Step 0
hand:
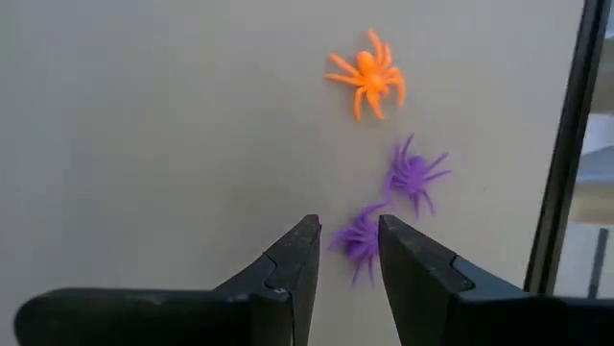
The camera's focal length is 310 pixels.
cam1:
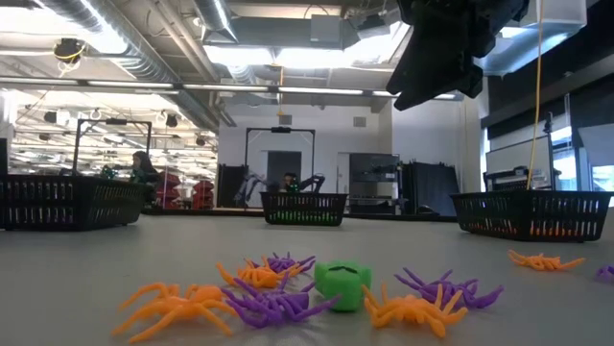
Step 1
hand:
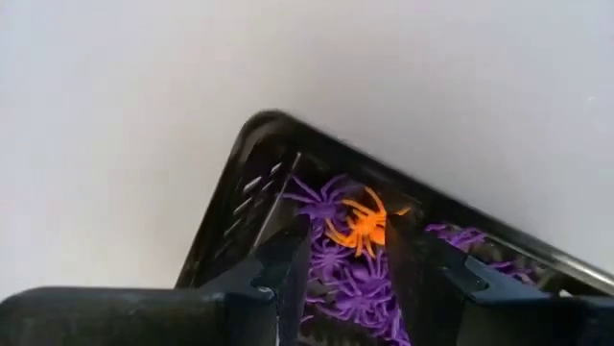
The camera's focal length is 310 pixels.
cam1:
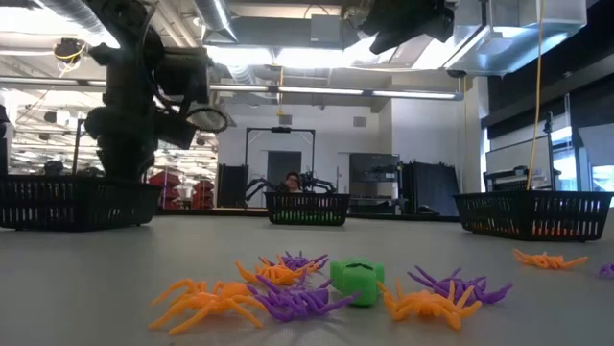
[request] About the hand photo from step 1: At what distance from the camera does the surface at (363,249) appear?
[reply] 5.1 inches.
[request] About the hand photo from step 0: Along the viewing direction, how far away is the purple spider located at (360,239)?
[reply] 4.8 inches.
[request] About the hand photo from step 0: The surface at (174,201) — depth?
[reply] 3.9 inches.
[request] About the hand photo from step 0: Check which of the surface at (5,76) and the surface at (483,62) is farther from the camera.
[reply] The surface at (483,62).
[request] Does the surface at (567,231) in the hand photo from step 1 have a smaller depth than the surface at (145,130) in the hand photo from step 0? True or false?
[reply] False.
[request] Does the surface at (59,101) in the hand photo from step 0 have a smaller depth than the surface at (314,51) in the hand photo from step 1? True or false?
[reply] True.
